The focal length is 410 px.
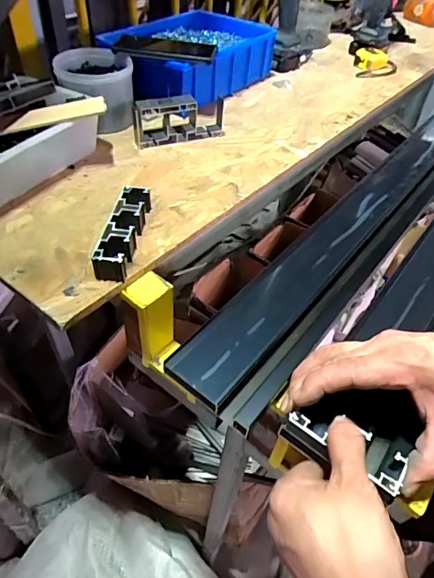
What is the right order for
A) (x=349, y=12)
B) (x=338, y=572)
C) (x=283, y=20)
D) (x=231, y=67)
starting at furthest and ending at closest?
(x=349, y=12), (x=283, y=20), (x=231, y=67), (x=338, y=572)

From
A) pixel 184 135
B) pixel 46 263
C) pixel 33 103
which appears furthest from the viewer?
pixel 184 135

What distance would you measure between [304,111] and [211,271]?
43.6 centimetres

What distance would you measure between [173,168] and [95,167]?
11.2cm

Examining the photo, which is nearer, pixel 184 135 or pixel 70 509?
pixel 184 135

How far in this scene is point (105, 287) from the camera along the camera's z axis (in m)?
0.427

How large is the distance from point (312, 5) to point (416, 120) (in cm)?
96.1

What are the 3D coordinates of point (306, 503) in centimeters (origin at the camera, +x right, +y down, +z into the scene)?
(5.7, 13.5, 25.8)

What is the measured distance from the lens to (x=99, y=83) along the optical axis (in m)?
0.613

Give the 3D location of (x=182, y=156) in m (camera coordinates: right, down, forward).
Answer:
(-0.053, -0.201, 0.625)

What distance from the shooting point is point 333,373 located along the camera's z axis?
11.82 inches

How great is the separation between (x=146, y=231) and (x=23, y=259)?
5.54 inches

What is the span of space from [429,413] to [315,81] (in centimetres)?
77.1

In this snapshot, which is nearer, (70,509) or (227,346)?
(227,346)

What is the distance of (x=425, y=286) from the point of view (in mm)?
458

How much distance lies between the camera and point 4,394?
1.271 metres

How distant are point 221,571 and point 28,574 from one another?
17.92 inches

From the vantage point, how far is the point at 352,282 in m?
0.455

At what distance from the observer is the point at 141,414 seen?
0.893 metres

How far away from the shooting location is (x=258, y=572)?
1.030 meters

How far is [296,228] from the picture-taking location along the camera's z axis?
1.189 meters

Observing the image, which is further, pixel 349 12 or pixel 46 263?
pixel 349 12

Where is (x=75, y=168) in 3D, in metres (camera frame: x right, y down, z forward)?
(-0.203, -0.172, 0.588)
